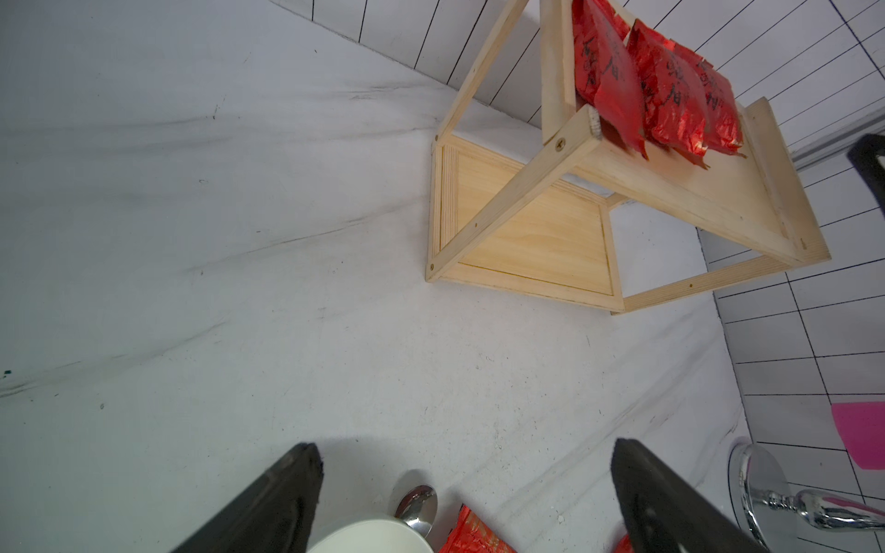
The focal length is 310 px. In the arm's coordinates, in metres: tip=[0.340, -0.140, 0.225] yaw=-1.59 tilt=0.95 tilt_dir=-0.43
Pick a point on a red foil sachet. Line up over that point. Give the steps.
Red foil sachet: pixel (723, 137)
Where the gripper would land: (340, 423)
Offset right in the picture: about 0.201 m
Offset up in the picture: about 0.182 m
Picture right, in the arm's axes = (cos(yaw), sin(yaw)) = (cos(-1.59), sin(-1.59)) = (-0.019, -1.000)
Picture up, in the arm's axes = (-sin(yaw), cos(yaw)) = (1.000, -0.019)
Move = offset right * picture right + offset up * picture up = 0.201 * (-0.019, -1.000) + 0.182 * (1.000, -0.019) = (0.178, -0.204) m
Goal = tip + move = (0.340, -0.140) + (0.178, -0.204) = (0.518, -0.344) m
Length of the move = sqrt(0.178^2 + (-0.204)^2) = 0.271 m
Lined up to begin with (within 0.02 m)? 0.271 >= 0.02, so no
